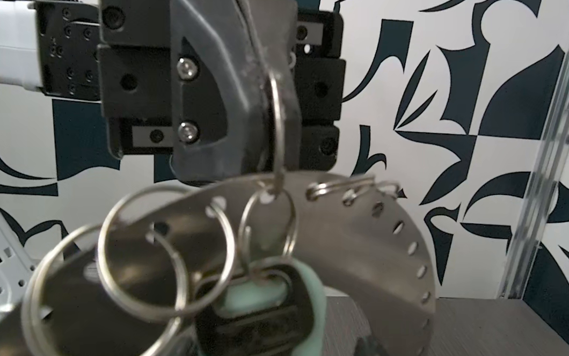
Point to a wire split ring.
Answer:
(276, 122)

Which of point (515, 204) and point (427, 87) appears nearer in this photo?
point (427, 87)

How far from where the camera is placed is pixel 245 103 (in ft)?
0.253

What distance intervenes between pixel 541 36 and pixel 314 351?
761 millimetres

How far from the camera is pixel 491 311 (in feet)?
2.263

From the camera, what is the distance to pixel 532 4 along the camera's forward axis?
60.8cm

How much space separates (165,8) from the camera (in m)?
0.126

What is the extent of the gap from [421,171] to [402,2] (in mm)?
292

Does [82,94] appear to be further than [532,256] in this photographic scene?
No

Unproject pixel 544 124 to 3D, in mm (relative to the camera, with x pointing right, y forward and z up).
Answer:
(493, 687, 98)

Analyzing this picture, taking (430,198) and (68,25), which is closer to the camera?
(68,25)

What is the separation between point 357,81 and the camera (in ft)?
2.055

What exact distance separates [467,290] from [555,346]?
0.602ft

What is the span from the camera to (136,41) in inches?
5.02

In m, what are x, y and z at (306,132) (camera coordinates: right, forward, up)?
(0.009, 0.156, 0.019)

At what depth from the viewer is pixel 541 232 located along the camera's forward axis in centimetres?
72.8

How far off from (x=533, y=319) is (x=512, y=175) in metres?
0.246

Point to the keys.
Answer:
(250, 328)

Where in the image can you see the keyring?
[373,245]

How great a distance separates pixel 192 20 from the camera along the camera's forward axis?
11.0cm
